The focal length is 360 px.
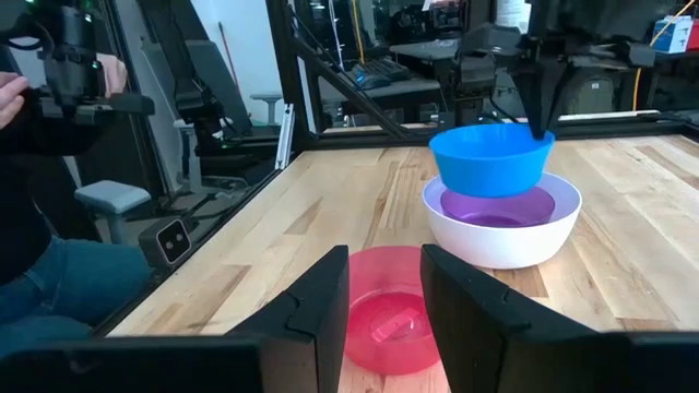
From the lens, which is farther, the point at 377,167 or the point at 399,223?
the point at 377,167

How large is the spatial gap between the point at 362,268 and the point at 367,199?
22.5 cm

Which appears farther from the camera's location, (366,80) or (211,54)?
(211,54)

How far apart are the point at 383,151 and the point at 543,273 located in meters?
0.459

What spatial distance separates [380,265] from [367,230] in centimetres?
12.6

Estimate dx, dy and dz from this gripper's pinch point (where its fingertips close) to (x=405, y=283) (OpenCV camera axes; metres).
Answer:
(0.039, 0.062, 0.229)

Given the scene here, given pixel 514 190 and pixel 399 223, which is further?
pixel 399 223

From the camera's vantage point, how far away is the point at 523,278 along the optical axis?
342mm

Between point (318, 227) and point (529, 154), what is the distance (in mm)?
276

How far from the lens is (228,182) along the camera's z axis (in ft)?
5.724

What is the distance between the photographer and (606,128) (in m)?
0.683

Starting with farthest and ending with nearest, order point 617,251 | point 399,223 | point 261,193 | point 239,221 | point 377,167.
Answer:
point 377,167
point 261,193
point 239,221
point 399,223
point 617,251

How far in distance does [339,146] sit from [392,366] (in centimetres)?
59.7

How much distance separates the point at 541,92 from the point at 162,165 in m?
2.854

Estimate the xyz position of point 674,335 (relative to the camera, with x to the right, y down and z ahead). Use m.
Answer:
(0.032, 0.014, 0.035)

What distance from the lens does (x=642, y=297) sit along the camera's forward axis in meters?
0.304

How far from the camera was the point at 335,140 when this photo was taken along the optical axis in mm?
804

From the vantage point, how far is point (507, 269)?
346mm

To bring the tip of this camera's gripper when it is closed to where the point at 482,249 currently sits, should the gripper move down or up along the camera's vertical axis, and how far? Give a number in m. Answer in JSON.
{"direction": "down", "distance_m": 0.030}

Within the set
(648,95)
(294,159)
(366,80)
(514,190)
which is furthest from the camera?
(648,95)

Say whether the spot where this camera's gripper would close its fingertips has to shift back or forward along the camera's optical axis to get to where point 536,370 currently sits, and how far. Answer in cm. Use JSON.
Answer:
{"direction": "back", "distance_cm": 5.9}

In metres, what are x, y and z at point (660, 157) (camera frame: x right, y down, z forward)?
(0.489, -0.065, 0.561)

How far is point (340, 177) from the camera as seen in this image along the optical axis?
641 mm

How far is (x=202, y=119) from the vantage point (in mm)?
844

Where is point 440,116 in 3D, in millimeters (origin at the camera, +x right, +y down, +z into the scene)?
(199, -188, 811)

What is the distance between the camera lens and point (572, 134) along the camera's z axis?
27.12 inches

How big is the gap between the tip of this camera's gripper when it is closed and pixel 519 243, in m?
0.256
